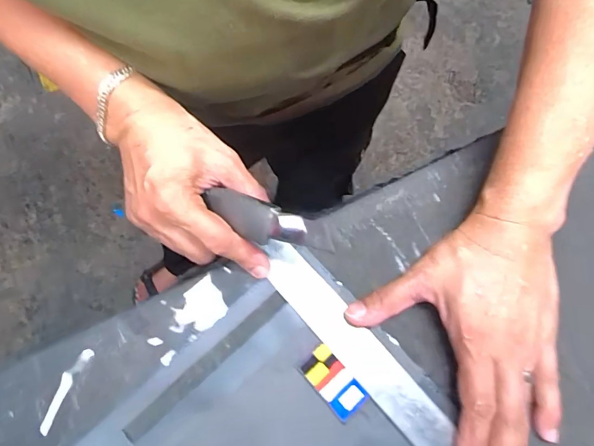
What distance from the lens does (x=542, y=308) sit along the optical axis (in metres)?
0.270

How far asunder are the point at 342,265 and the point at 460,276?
0.278 feet

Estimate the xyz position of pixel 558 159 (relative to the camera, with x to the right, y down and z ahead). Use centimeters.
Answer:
(17.0, -4.2, 25.8)

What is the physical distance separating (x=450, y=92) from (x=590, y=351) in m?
1.254

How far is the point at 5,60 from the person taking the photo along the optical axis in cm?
140.0

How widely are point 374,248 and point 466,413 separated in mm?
127

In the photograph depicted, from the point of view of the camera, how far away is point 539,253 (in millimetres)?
277

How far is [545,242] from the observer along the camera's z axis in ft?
0.919

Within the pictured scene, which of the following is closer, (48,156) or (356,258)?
(356,258)

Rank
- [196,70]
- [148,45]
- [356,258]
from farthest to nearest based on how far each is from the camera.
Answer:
[356,258] > [196,70] > [148,45]

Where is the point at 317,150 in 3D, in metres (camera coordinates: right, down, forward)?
(0.031, -0.111, 0.610)

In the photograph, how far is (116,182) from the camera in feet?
4.263

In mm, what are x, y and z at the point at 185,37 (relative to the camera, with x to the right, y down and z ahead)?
(-70, -117, 250)

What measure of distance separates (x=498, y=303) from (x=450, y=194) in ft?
0.325

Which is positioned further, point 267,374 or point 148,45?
point 267,374

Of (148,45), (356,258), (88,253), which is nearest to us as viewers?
(148,45)

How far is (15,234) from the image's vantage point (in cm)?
123.8

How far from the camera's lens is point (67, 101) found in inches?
53.92

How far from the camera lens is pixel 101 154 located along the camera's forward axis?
4.337 ft

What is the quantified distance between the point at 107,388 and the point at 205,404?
0.236 ft

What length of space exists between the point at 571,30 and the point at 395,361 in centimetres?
23.7

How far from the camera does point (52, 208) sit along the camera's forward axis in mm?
1258
